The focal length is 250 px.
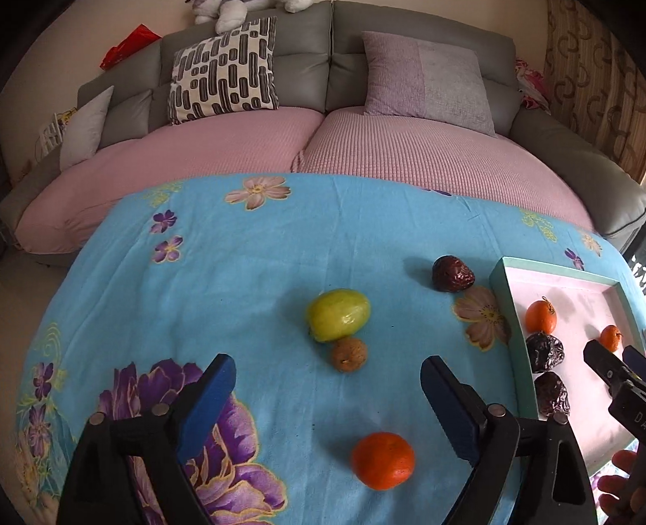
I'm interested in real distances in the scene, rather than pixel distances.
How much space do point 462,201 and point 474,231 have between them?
0.070 meters

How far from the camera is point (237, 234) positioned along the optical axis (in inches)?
10.58

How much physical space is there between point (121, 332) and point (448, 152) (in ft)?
1.943

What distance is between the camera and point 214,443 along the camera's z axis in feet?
0.425

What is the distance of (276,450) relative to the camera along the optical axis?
0.130 meters

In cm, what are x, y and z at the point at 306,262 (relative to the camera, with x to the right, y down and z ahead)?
(-1.6, 0.0, 24.2)

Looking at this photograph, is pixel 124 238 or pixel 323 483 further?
pixel 124 238

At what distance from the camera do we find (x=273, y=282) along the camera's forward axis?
226 mm

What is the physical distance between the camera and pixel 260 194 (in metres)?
0.321

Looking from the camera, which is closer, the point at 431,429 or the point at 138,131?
the point at 431,429

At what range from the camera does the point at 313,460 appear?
0.126 meters

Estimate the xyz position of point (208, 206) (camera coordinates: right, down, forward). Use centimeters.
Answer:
(-15.1, -7.7, 30.5)

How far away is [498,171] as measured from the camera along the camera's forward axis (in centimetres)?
40.1

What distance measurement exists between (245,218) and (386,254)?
0.164 m

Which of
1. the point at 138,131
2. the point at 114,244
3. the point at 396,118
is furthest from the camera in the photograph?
the point at 138,131

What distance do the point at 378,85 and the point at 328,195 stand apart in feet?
1.711

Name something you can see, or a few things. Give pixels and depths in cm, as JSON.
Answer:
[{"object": "blue flowered cloth", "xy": [247, 258], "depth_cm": 24.5}, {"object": "glossy tangerine", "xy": [382, 460], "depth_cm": 10.5}, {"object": "tray", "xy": [509, 308], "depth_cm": 17.8}, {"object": "smooth green fruit", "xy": [338, 320], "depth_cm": 17.4}, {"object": "small rough brown nut", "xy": [349, 355], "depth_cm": 16.2}, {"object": "wrinkled dark date", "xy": [452, 274], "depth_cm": 20.4}]

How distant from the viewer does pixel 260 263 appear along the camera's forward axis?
24.1cm
